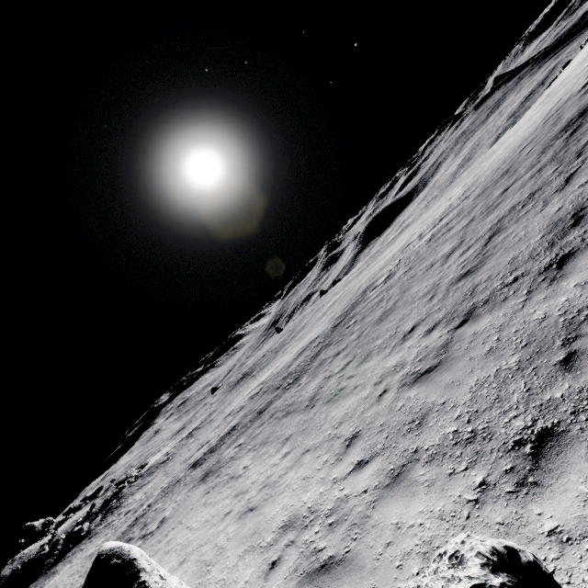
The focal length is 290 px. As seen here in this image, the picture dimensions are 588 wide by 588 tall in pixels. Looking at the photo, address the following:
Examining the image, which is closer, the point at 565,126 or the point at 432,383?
the point at 432,383

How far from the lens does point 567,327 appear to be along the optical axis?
4551mm

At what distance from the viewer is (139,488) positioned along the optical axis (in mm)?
31453

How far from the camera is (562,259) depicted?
588cm

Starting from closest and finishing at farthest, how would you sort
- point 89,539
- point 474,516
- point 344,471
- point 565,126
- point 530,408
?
1. point 474,516
2. point 530,408
3. point 344,471
4. point 565,126
5. point 89,539

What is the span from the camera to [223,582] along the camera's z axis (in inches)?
230

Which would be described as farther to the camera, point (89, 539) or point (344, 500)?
point (89, 539)

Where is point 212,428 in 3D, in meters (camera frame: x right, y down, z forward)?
(-7.42, 12.29, 26.84)

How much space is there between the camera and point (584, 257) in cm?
543

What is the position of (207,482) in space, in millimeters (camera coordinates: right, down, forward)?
(-3931, 8549, 13312)

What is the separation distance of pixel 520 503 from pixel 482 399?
1.80 m

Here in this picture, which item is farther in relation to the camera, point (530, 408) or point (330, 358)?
point (330, 358)

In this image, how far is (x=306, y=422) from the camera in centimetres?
1024

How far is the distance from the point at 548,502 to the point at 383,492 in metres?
2.41

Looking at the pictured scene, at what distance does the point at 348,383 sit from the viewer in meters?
9.95

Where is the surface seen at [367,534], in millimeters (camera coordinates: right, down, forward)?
(1076, 3540, 4332)

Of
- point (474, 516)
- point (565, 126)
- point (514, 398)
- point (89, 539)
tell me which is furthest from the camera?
point (89, 539)

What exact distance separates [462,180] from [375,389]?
22.6 metres

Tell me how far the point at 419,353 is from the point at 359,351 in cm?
410

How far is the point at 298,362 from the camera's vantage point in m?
20.0

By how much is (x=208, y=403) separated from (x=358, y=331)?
43246 mm

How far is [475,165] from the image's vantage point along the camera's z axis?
24891 millimetres

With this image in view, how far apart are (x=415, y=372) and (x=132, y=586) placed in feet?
20.5
